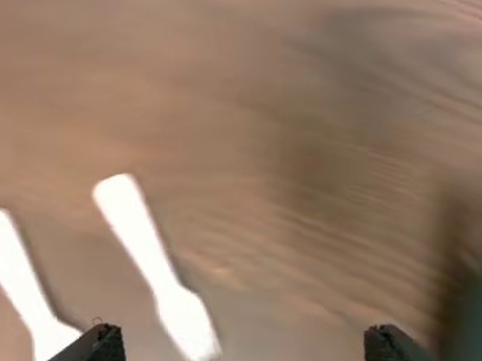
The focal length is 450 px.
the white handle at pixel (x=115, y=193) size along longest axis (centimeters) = 11
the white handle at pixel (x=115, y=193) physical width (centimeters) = 3
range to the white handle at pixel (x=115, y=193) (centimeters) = 37
